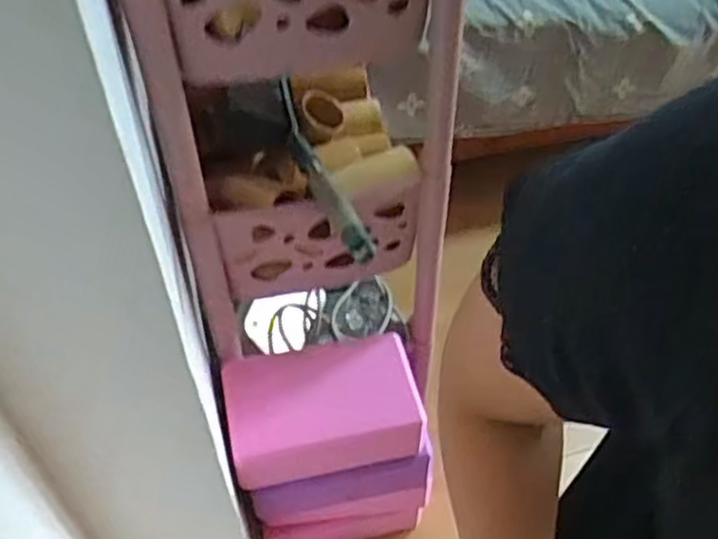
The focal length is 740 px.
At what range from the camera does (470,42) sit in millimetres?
1206

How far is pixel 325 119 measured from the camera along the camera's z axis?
87.9cm

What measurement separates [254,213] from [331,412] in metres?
0.259

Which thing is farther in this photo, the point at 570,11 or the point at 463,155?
the point at 463,155

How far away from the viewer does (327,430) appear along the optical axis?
86.5cm

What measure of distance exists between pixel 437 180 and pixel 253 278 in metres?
0.240

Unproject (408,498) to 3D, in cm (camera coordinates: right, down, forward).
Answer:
(6.7, 31.1, 98.4)

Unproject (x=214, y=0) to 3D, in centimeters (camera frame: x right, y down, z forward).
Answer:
(-11.7, -22.0, 62.7)

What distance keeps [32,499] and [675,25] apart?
47.69 inches

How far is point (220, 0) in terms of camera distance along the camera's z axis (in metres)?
0.628

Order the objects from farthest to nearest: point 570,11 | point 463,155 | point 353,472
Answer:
point 463,155 → point 570,11 → point 353,472

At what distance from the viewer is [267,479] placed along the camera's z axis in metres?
0.871

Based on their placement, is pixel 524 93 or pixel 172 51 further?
pixel 524 93

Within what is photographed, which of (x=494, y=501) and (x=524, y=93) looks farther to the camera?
(x=524, y=93)

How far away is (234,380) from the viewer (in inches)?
35.61

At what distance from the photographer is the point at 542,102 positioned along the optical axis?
132.0cm

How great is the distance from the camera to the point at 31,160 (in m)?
0.572

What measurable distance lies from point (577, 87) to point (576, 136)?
0.106 meters

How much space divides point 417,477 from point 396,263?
0.281m

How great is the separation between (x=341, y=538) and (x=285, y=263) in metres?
0.421

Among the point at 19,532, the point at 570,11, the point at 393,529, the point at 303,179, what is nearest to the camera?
the point at 19,532

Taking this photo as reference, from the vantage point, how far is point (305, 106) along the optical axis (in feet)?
2.853

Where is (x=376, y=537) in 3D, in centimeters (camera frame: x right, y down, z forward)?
(2.4, 38.2, 103.4)
